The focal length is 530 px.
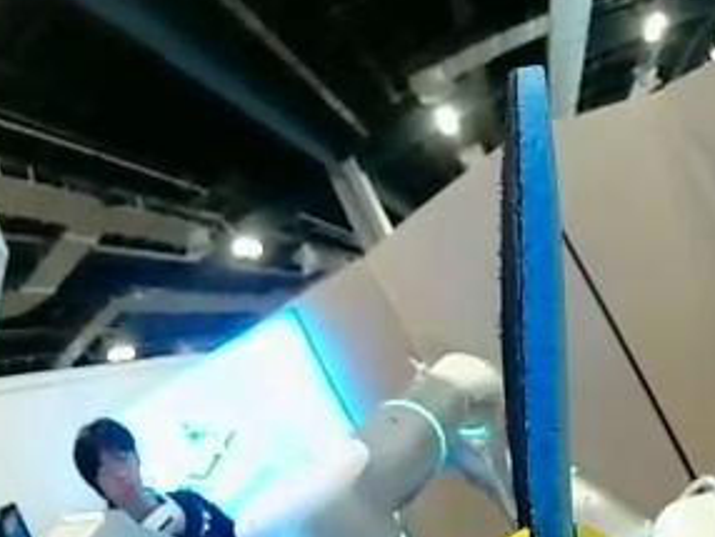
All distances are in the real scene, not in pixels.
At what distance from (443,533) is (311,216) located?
4.837 m

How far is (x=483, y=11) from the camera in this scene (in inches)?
189.65

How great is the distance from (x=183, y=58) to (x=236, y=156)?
1556 millimetres

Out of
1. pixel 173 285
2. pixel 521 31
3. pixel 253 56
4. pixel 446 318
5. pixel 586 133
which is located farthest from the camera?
pixel 173 285

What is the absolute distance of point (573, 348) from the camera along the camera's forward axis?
1.602 m

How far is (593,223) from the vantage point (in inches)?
63.78

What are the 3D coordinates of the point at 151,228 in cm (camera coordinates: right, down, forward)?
(-232.3, -47.7, 551.0)

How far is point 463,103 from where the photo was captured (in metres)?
5.635

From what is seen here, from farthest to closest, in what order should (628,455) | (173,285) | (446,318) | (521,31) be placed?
(173,285) > (521,31) > (446,318) > (628,455)

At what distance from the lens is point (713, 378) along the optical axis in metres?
1.463

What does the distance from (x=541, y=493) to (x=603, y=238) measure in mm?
1715

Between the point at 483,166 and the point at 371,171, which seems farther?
the point at 371,171

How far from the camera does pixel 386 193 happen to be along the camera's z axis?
629.1 centimetres

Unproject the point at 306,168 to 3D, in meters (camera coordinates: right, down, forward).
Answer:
(-0.637, -1.134, 6.036)

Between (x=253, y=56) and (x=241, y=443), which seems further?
(x=253, y=56)

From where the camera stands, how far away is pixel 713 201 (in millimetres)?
1600

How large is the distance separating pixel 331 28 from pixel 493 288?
3721 mm

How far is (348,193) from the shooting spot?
590.8 centimetres

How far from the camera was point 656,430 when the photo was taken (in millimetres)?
1463

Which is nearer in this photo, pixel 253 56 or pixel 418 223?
pixel 418 223

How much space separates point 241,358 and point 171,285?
14.141ft

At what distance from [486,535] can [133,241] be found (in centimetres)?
488.2

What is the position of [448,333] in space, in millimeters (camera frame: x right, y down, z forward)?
(349, 248, 1985)
